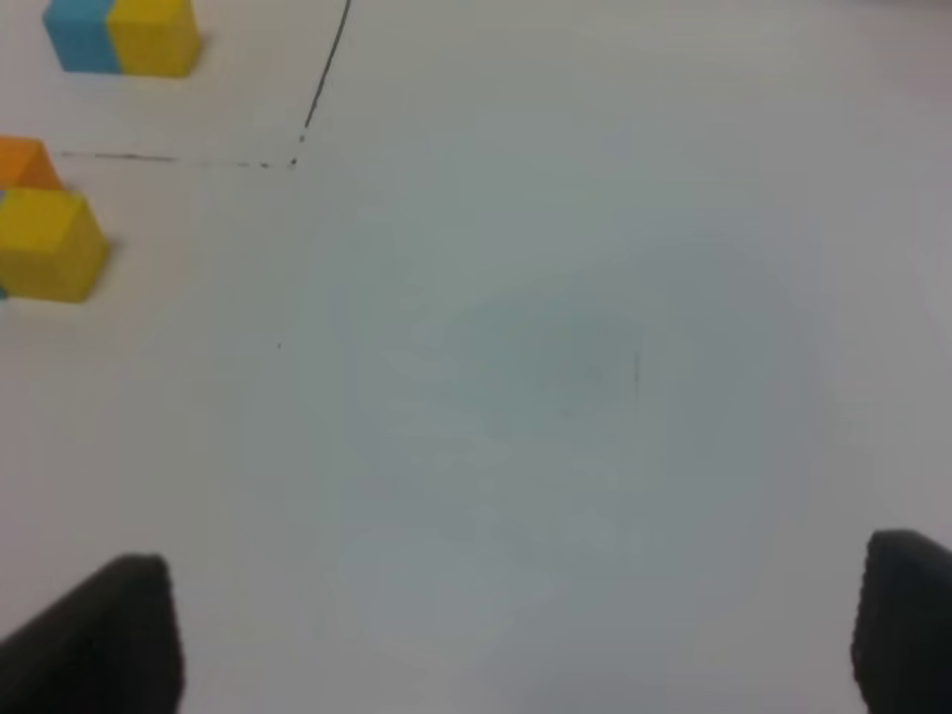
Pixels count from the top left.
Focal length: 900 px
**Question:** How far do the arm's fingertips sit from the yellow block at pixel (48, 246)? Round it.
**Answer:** 0.41 m

